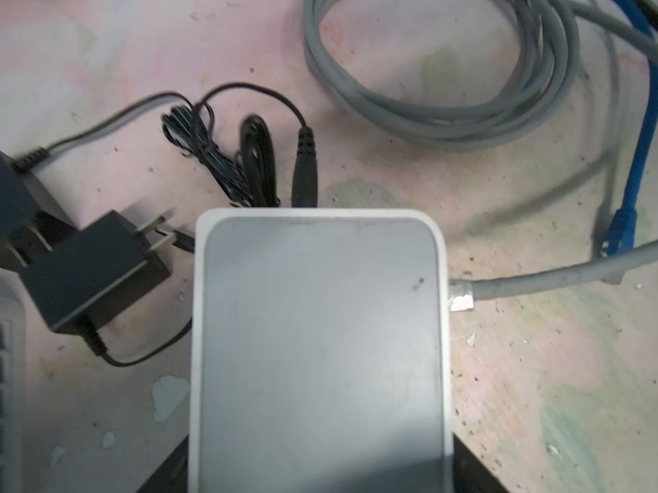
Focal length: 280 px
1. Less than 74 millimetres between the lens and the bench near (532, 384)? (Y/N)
N
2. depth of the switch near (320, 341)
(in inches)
Around 2.9 inches.
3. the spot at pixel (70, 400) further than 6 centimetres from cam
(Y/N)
Y
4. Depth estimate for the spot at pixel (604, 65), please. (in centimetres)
Around 23.2 centimetres.
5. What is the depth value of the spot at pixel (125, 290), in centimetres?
Approximately 13.0 centimetres.
